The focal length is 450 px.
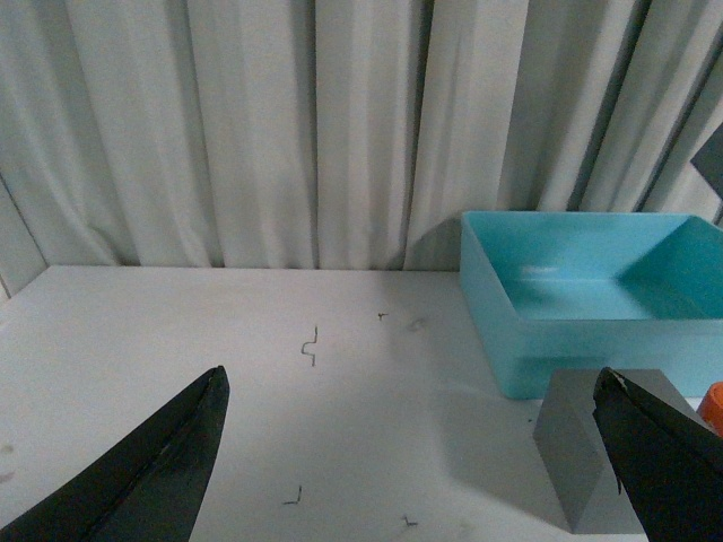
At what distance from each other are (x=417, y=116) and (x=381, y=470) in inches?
15.13

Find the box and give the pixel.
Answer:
[588,322]

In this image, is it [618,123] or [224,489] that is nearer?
[224,489]

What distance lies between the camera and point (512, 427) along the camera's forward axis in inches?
16.29

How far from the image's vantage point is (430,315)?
559 mm

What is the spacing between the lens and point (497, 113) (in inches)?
20.39

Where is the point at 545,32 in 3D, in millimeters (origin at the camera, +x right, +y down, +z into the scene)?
(199, -267, 485)

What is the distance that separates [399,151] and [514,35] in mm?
171

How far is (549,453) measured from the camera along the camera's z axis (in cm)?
37.0

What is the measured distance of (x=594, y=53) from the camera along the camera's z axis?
48.4 centimetres

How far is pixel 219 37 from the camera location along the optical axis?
466 millimetres

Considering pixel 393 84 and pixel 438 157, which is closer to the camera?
pixel 393 84

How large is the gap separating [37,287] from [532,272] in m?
0.672

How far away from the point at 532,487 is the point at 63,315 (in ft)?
1.803

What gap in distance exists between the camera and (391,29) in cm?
47.1

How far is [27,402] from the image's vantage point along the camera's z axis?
1.420 feet

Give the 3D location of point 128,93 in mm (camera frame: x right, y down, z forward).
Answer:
(-258, -205, 495)

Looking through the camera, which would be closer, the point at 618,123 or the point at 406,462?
the point at 406,462
